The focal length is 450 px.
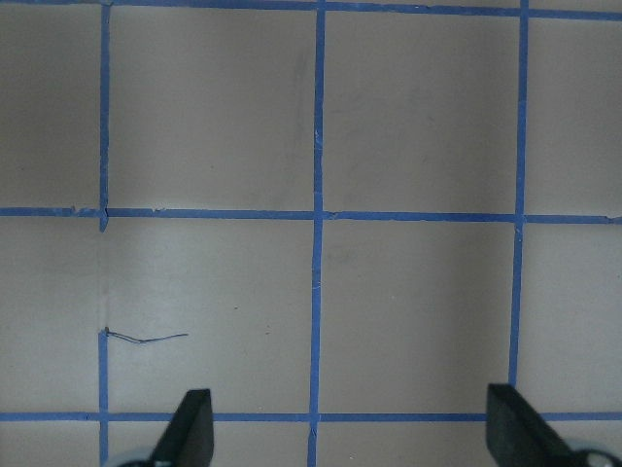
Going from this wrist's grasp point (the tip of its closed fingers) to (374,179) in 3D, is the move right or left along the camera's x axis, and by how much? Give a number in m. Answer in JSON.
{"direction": "right", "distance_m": 0.060}

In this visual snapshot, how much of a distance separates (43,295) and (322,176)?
1.150 ft

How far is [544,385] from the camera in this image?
54.6 cm

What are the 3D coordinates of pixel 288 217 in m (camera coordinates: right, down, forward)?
(-0.029, -0.019, 0.527)

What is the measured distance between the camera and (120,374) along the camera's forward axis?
52.8 centimetres

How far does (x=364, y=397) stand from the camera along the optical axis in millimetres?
539

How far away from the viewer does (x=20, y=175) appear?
514mm

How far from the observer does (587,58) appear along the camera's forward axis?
0.531 m

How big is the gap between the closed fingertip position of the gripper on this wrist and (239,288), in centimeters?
38.1

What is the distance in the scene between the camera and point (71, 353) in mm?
525

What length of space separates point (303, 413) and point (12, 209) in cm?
41.2

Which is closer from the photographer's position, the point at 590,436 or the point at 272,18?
the point at 272,18

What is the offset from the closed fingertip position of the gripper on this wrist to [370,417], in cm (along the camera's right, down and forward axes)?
(5.7, 16.3, 38.1)

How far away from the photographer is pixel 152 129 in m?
0.517

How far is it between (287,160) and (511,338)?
13.45 inches

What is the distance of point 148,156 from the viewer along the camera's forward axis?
51.8 cm

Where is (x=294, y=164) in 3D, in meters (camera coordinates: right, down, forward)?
(-0.021, -0.080, 0.525)

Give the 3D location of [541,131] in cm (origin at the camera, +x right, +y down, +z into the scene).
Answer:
(27.0, -12.0, 53.3)

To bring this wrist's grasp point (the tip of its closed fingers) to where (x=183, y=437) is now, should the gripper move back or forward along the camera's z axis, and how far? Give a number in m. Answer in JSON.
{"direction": "back", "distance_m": 0.044}

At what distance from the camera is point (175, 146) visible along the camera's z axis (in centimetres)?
51.9

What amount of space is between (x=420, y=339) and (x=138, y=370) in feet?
1.095

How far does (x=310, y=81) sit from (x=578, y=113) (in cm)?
31.9

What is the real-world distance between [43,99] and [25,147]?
0.058m
